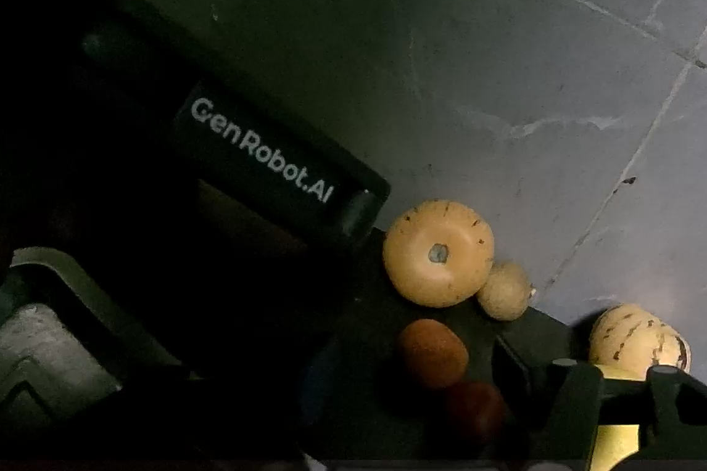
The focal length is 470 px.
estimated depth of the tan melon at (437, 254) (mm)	184
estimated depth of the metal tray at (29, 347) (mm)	136
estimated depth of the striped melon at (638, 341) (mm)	166
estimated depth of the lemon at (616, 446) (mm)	123
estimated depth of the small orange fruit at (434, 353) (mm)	160
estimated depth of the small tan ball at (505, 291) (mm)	193
